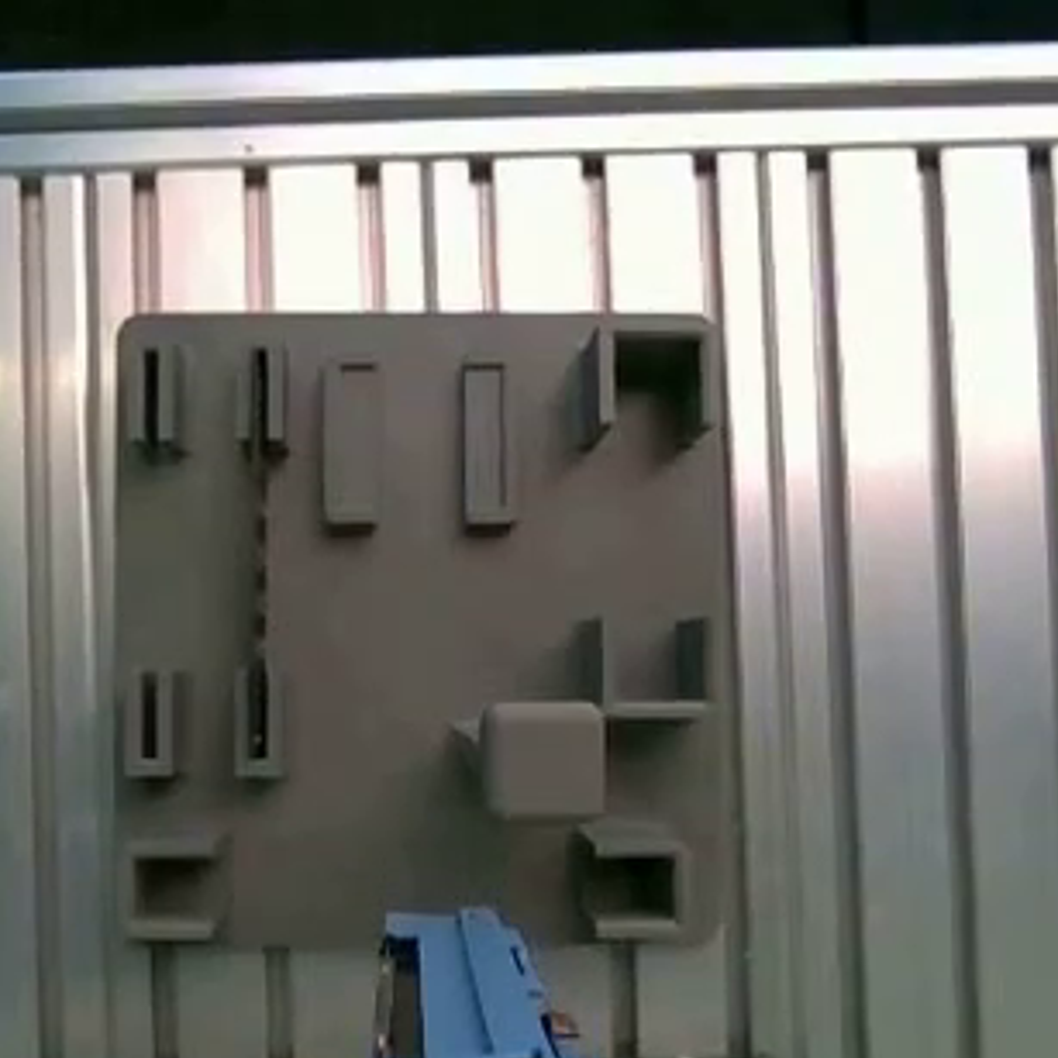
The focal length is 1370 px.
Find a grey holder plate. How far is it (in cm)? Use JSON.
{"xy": [425, 663], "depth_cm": 46.4}
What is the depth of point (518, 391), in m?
0.466
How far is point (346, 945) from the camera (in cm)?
46.5
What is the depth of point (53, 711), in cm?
47.1
